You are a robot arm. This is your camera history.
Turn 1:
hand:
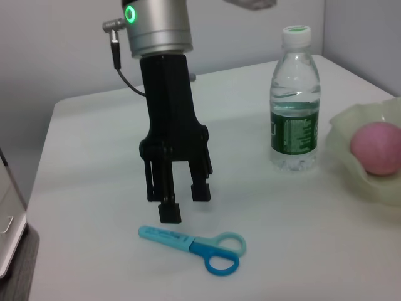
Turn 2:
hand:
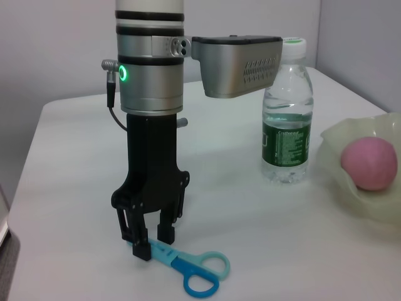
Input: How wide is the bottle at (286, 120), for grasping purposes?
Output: Best guess: 5.9 centimetres.
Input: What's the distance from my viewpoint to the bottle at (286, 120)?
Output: Depth: 45.3 centimetres.
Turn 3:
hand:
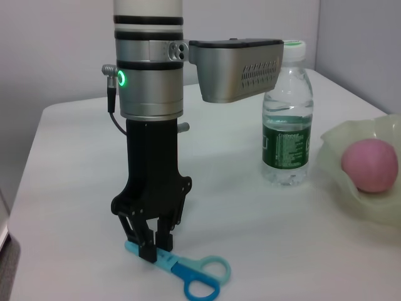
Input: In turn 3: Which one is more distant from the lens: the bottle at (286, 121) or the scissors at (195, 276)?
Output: The bottle, I'd say.
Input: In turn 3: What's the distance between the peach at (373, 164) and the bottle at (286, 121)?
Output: I get 11.2 centimetres.
